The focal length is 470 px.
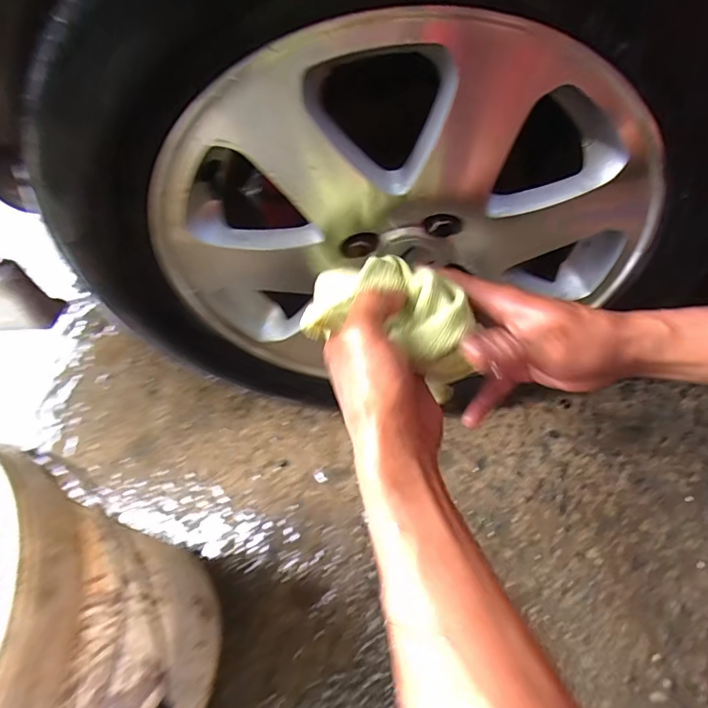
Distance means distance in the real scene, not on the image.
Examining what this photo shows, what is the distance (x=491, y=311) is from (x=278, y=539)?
42.0 centimetres

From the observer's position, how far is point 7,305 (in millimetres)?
457

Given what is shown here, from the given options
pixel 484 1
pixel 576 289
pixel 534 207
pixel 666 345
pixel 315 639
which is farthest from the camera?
pixel 315 639

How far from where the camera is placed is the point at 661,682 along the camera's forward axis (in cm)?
45.1

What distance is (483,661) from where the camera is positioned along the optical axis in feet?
0.69

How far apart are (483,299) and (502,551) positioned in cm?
33.9

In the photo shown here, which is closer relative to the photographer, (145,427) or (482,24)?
(482,24)

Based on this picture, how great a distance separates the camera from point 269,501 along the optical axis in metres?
0.63

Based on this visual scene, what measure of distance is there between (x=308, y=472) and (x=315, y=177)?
1.371 feet

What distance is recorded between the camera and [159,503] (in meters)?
0.66

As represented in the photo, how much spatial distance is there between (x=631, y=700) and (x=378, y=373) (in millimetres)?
441

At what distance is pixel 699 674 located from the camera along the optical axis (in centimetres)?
44.8

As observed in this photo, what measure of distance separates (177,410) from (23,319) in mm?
293

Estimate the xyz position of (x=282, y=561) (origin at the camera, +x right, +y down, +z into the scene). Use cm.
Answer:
(-8.2, 24.3, 59.1)

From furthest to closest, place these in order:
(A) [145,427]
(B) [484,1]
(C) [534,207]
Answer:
(A) [145,427]
(C) [534,207]
(B) [484,1]

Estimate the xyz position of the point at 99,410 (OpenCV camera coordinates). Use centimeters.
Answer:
(-38.2, 8.2, 76.4)

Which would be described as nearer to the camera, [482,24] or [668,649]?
[482,24]

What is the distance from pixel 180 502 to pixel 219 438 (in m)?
0.09

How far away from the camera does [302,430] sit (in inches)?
26.43

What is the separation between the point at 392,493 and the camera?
0.25 meters

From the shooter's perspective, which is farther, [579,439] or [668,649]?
[579,439]

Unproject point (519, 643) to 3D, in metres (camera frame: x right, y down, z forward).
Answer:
(0.077, 0.131, 0.220)

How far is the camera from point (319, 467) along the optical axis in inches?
24.93
